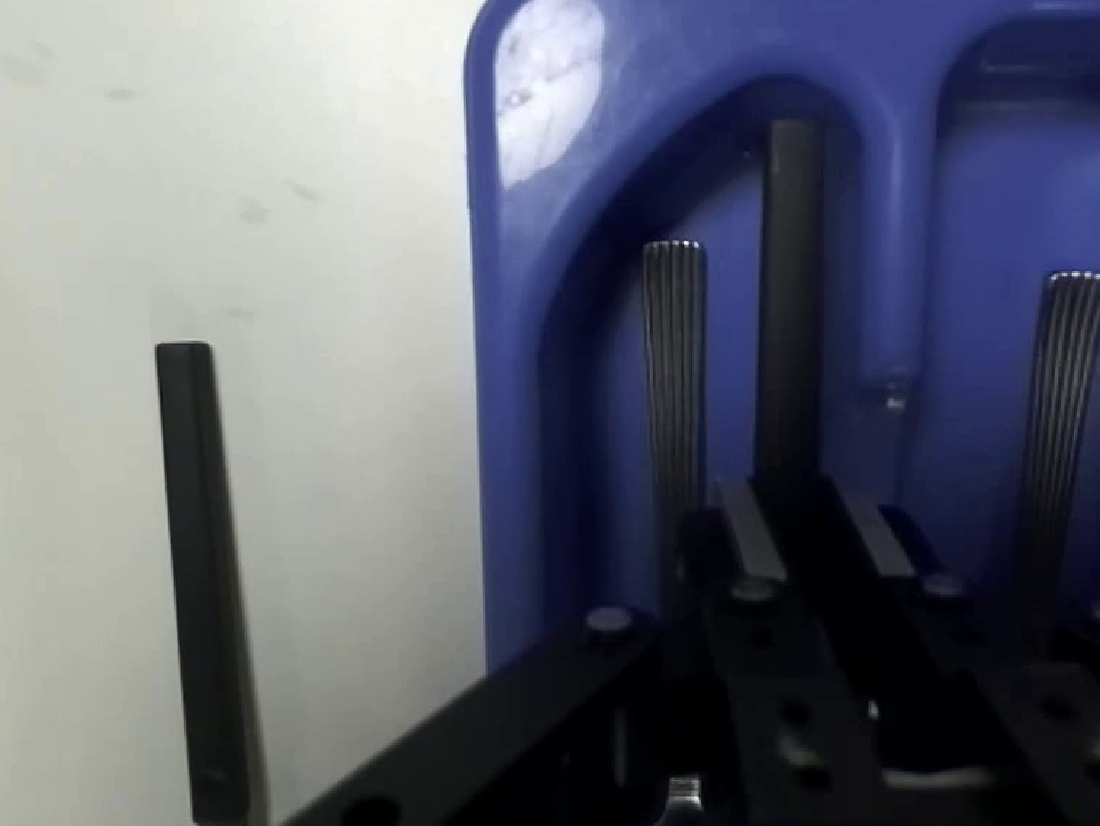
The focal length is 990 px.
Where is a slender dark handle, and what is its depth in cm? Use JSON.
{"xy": [186, 366], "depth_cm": 22.0}
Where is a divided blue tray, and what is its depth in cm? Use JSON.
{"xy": [1096, 102], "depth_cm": 20.0}
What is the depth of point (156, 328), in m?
0.22
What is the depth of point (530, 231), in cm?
17.3
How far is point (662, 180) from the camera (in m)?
0.19
